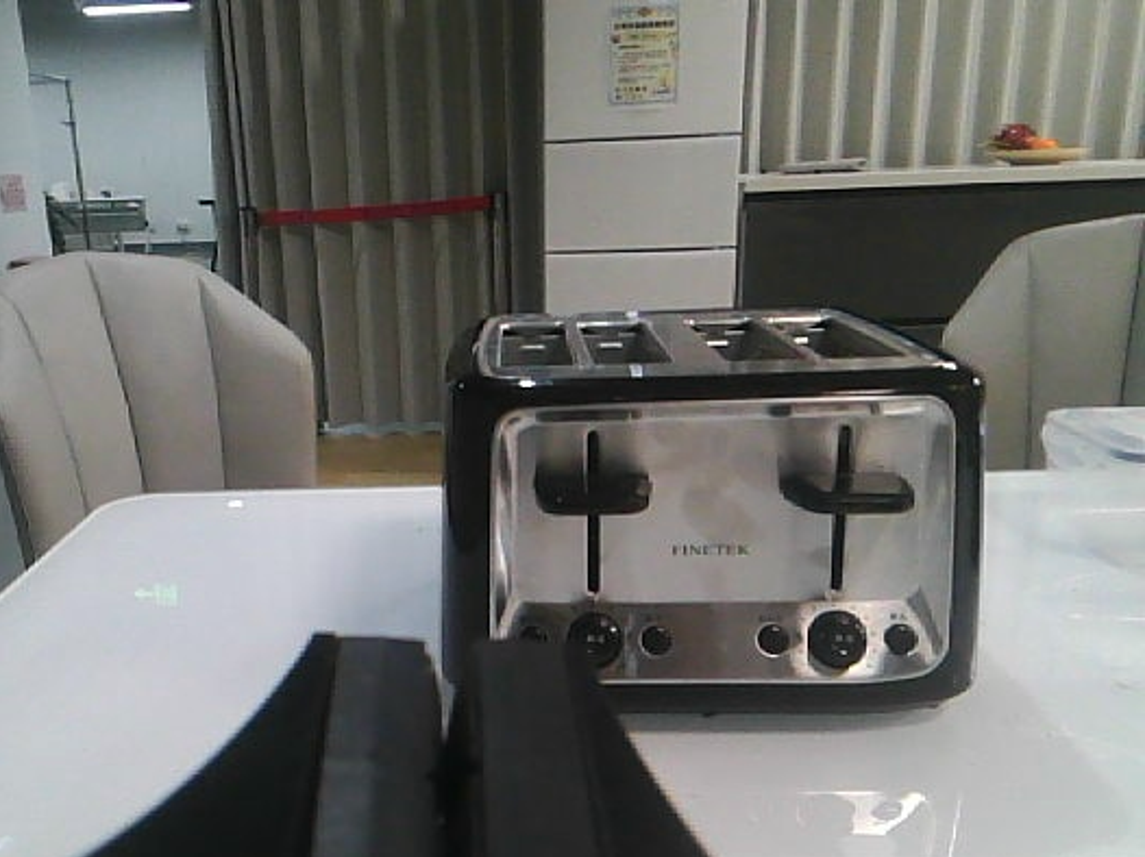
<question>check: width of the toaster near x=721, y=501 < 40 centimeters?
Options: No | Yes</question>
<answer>Yes</answer>
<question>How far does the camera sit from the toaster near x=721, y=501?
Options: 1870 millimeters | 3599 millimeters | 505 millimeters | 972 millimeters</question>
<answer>505 millimeters</answer>
